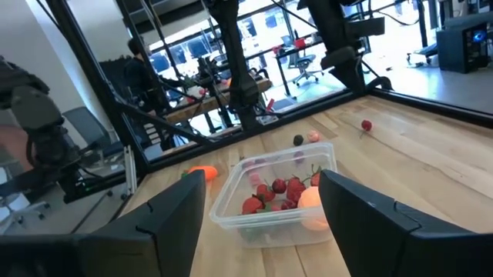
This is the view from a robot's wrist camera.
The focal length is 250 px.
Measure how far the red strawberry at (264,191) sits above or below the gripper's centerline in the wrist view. The up/down offset of the red strawberry at (264,191) from the tool axis, in the tool frame, is 16.5cm down.
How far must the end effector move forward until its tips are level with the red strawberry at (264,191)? In the pointing direction, the distance still to close between the jaws and the red strawberry at (264,191) is 25.4cm.
